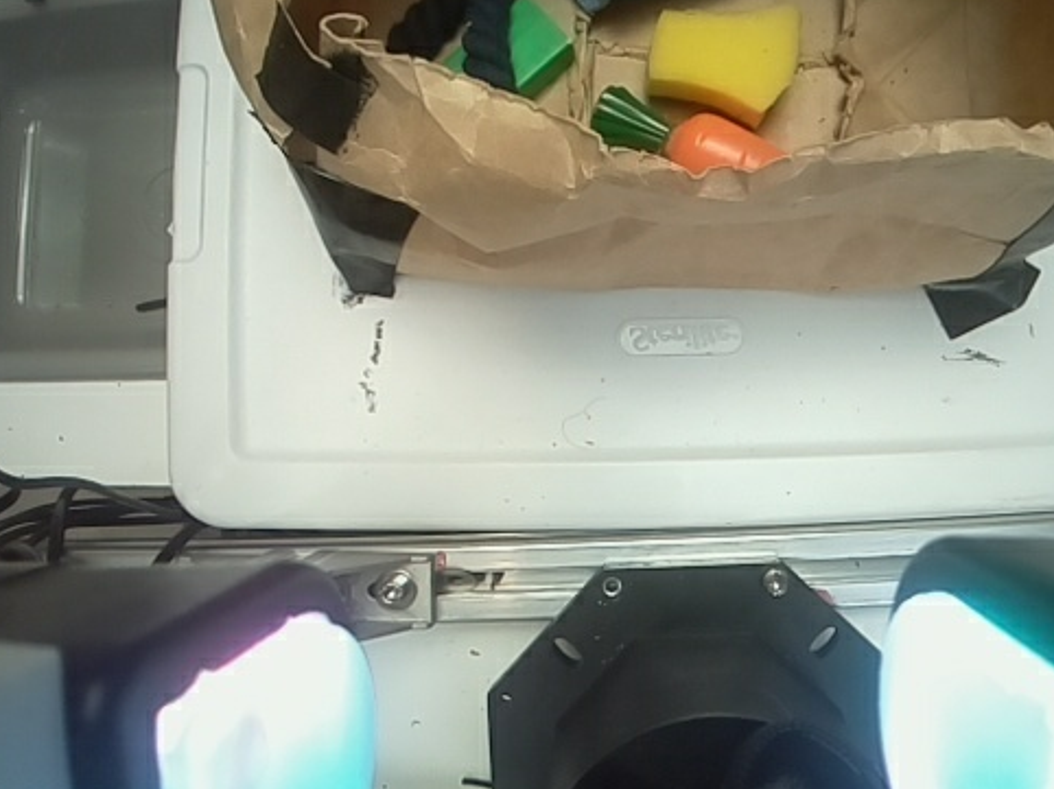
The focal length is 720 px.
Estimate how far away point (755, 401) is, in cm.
27.9
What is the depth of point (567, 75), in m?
0.286
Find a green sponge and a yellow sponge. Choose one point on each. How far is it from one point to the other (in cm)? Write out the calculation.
Green sponge: at (541, 49), depth ≈ 27.2 cm
Yellow sponge: at (727, 60), depth ≈ 26.0 cm
Offset in the image plane ≈ 6.9 cm
Depth offset = 27.2 - 26.0 = 1.2 cm
Straight-line distance = √(offset in the image plane² + depth offset²) = √(6.9² + 1.2²) = 7.0 cm
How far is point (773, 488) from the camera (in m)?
0.276
